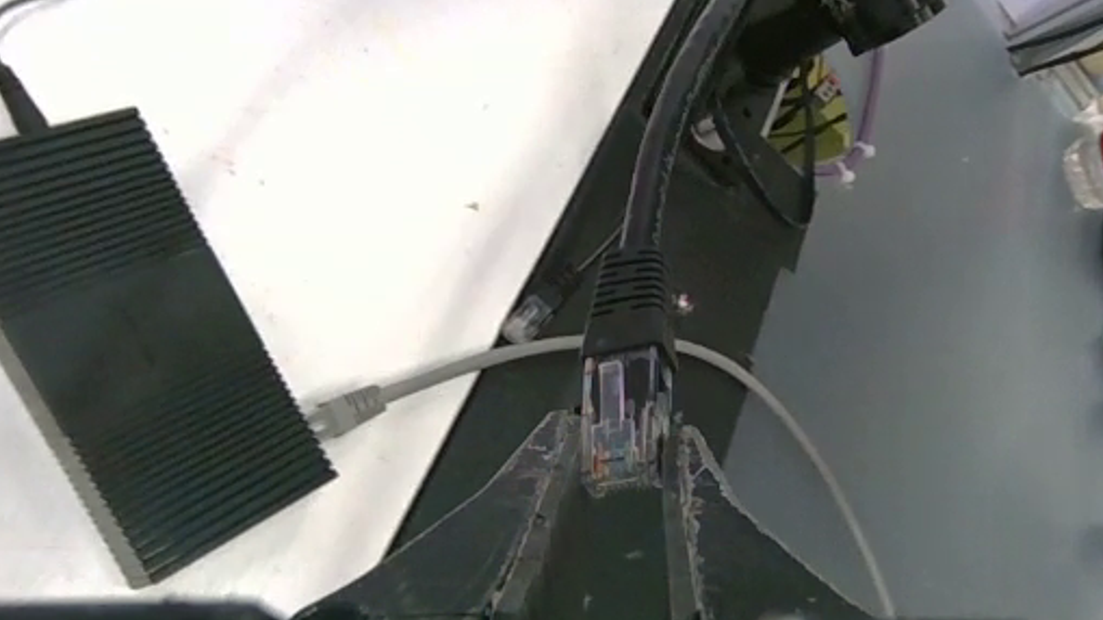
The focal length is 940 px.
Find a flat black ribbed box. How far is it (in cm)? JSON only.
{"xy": [115, 332], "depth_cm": 28.5}
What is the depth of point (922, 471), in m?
0.57
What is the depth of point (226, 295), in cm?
30.9
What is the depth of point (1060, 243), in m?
0.77
